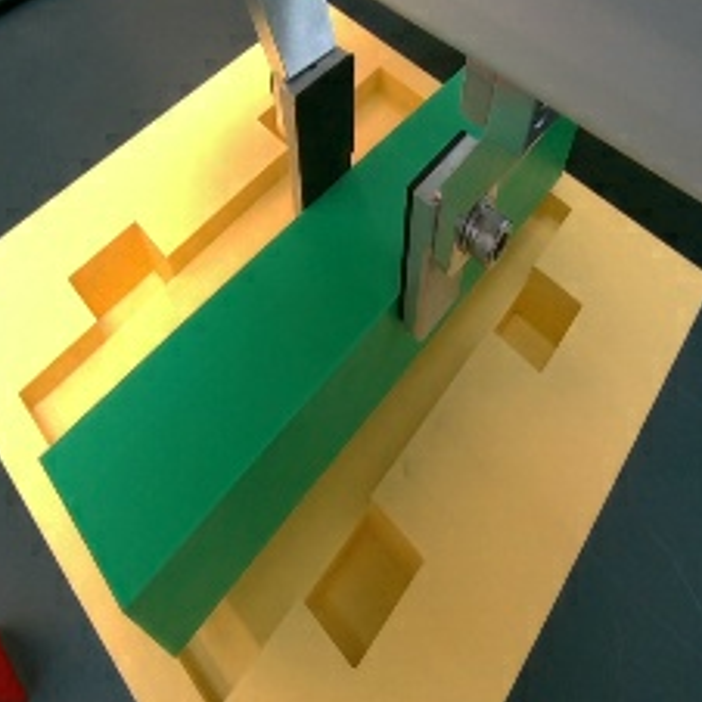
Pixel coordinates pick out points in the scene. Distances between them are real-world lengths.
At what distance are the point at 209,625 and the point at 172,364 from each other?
7.1 centimetres

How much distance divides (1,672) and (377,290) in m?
0.17

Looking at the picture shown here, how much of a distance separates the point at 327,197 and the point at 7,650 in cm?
18.3

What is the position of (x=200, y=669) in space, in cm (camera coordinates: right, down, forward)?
(-4.6, 7.3, 14.6)

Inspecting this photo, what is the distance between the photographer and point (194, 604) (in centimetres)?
11.6

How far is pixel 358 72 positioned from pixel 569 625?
21.7 cm

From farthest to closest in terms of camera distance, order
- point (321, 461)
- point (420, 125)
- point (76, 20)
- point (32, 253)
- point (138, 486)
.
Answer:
point (76, 20) → point (32, 253) → point (420, 125) → point (321, 461) → point (138, 486)

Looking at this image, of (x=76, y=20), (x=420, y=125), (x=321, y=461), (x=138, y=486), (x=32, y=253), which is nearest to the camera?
(x=138, y=486)

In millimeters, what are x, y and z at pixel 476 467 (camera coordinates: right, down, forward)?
(43, 30, 164)

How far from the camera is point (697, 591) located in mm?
202

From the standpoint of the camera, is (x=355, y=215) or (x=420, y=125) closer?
(x=355, y=215)

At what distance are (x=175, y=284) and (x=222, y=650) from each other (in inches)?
4.44

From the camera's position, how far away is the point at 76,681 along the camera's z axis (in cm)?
18.3

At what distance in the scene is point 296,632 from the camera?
0.14 m

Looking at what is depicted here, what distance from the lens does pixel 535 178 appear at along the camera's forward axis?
182 millimetres

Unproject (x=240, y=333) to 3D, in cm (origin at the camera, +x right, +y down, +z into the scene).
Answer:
(-2.8, -0.3, 12.4)

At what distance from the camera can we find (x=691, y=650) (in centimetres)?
19.3

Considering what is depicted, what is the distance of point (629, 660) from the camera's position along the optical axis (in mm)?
191

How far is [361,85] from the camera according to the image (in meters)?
0.25

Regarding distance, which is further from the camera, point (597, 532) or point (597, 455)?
point (597, 532)

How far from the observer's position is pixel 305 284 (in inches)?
5.18

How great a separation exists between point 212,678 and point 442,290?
11.1cm

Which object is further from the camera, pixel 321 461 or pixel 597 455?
pixel 597 455
